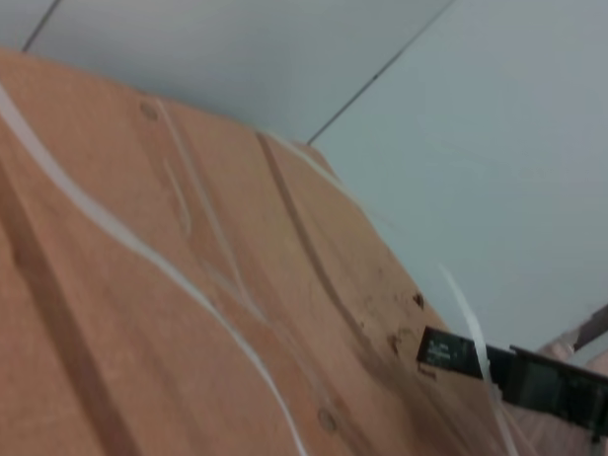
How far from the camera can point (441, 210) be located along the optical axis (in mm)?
717

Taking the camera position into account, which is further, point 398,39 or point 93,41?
point 398,39

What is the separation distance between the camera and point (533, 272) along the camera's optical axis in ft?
2.180

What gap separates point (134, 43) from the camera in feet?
2.065

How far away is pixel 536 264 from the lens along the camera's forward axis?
0.664 meters

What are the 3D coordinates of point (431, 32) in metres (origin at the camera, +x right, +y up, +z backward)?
(0.150, 0.231, -0.715)

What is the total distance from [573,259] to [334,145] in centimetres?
31.4

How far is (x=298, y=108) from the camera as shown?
2.486ft

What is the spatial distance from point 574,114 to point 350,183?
26.6 centimetres

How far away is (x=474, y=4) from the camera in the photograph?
69.2 cm

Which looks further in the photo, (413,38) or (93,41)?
(413,38)

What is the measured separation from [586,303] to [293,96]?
1.327ft

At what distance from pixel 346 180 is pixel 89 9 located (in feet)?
1.175

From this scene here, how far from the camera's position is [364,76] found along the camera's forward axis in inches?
29.43

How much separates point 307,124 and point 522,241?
0.983 feet

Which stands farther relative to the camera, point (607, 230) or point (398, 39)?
point (398, 39)

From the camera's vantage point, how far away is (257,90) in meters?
0.720

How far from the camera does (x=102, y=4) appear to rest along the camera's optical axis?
0.589 meters

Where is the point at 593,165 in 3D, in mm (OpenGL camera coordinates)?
(301, 65, -637)

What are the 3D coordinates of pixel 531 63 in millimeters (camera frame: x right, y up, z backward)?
(248, 179, -666)

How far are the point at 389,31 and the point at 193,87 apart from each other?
238 millimetres
